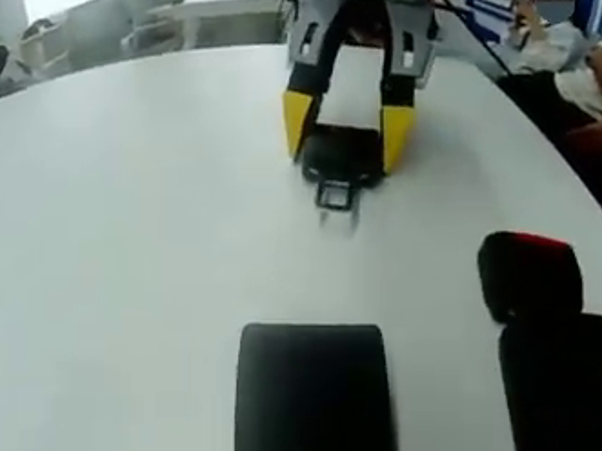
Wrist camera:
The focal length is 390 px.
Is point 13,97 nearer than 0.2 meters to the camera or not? nope
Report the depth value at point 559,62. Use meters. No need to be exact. Point 559,62 sits about 1.12 meters away.
